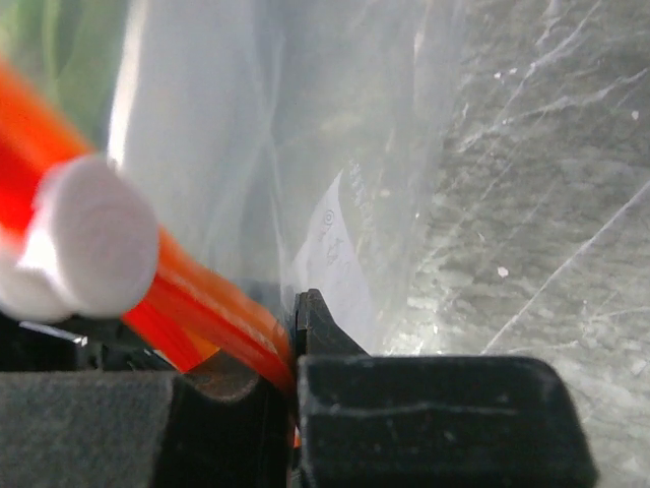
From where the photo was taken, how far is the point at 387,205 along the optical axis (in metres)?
0.37

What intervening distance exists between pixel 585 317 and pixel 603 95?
149mm

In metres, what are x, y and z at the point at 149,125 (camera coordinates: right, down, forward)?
(-0.138, -0.093, 0.343)

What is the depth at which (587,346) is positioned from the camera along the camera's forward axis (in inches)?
11.71

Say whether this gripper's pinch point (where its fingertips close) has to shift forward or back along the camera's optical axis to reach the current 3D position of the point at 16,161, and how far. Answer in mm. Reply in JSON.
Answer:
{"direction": "back", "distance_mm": 83}

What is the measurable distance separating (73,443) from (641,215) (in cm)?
33.7

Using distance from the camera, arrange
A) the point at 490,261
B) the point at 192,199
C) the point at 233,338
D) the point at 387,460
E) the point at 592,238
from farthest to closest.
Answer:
1. the point at 192,199
2. the point at 490,261
3. the point at 592,238
4. the point at 233,338
5. the point at 387,460

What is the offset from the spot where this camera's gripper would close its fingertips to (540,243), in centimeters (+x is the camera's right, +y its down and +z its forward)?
(16.0, -1.8, 16.3)

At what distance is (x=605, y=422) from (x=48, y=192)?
0.34m

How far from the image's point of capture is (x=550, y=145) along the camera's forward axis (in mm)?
309

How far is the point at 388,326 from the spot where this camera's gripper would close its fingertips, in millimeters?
235

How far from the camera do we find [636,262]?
0.933ft

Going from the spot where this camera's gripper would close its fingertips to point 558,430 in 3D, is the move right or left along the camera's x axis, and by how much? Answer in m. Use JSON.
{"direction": "right", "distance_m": 0.025}

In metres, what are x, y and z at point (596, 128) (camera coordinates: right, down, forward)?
(0.182, -0.077, 0.295)

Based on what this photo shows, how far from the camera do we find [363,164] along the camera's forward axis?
38.2 cm

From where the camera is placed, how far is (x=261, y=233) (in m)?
0.37

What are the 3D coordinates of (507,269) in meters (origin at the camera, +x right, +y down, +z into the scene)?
(0.133, 0.019, 0.323)

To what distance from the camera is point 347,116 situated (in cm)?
38.9

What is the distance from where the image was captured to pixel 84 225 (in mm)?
69

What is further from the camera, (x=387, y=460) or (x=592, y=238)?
(x=592, y=238)

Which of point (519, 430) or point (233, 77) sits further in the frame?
point (233, 77)

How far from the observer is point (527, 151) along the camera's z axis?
0.32m

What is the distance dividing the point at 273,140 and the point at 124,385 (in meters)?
0.39

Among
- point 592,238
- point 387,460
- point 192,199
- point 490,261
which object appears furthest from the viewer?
point 192,199

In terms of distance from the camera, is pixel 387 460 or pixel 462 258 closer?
pixel 387 460

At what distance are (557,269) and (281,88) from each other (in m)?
0.29

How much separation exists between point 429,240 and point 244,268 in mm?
150
